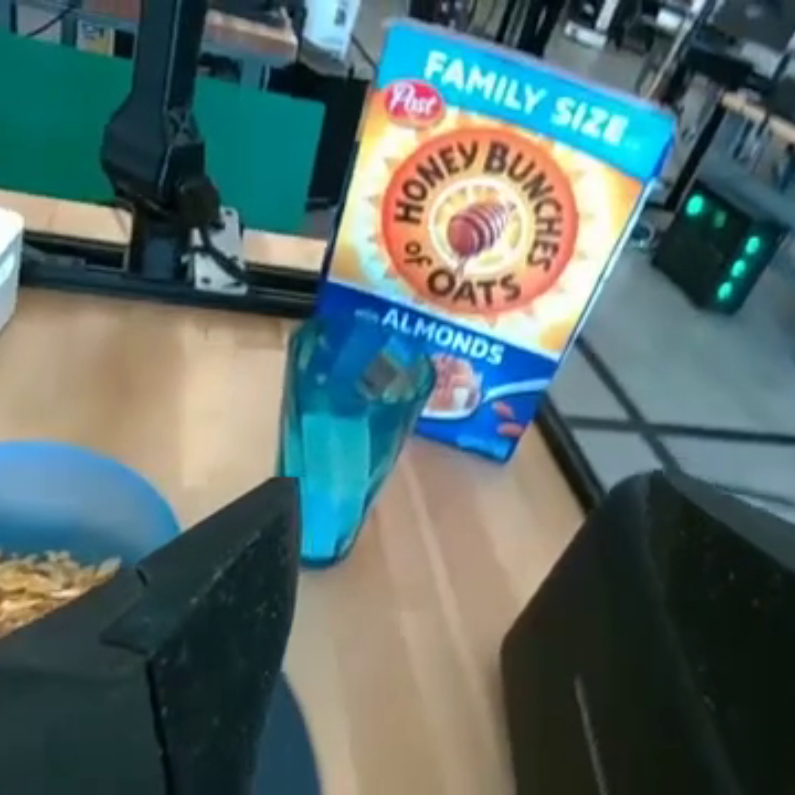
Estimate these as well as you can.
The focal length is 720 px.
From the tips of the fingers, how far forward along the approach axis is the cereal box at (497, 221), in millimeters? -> Roughly 436mm
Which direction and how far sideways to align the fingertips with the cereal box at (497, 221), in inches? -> 2.5in right
